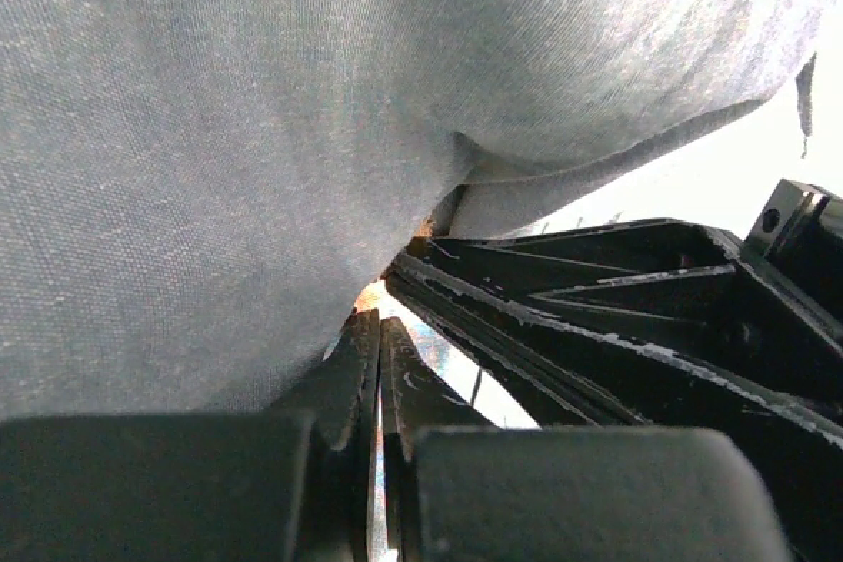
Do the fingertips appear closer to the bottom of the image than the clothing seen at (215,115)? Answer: yes
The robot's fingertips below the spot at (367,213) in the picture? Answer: yes
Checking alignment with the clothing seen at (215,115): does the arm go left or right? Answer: left
